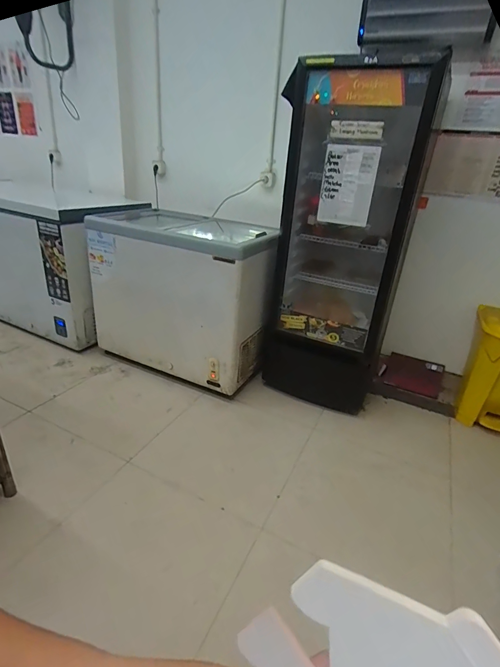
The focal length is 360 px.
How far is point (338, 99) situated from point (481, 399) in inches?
60.48

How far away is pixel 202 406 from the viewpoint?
5.987 ft

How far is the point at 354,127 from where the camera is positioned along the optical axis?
1.366 meters

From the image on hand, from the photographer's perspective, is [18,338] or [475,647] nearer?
[475,647]

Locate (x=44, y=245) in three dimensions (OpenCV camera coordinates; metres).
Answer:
(-1.106, -0.475, 1.955)

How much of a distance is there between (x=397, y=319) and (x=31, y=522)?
204.1 centimetres

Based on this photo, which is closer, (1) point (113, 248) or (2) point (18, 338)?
(1) point (113, 248)

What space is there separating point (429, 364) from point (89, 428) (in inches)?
75.78

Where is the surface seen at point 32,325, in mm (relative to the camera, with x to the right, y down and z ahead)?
(-1378, -51, 2300)

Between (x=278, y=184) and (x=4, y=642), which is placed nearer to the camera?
(x=4, y=642)

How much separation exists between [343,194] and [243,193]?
2.922 feet

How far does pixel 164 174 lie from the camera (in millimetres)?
2628

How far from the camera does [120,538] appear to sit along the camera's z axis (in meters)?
1.229

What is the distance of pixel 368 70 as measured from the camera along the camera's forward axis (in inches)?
50.37

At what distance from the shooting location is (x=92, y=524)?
49.48 inches

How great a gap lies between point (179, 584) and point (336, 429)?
3.146 feet

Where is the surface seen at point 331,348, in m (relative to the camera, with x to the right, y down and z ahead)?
(0.412, 0.078, 1.841)

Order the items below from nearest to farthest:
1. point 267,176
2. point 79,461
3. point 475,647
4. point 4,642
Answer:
point 475,647, point 4,642, point 79,461, point 267,176

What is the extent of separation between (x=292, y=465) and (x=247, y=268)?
0.900m

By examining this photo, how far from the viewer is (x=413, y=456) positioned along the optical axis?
1676 mm

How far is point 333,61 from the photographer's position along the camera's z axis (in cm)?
126.9

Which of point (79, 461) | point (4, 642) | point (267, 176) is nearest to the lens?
point (4, 642)

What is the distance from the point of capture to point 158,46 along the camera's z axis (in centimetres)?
185.7
